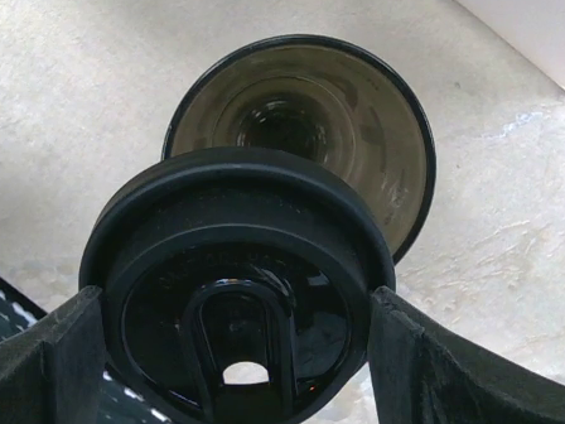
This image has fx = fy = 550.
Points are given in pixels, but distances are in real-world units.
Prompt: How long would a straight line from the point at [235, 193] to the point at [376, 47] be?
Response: 0.158 m

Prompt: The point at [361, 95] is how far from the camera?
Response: 0.191 m

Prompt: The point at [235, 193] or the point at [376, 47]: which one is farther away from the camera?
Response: The point at [376, 47]

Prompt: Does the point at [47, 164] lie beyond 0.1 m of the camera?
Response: Yes

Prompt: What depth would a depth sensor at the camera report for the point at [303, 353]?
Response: 0.145 m

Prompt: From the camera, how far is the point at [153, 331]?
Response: 0.138 m

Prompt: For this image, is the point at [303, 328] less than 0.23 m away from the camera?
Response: Yes

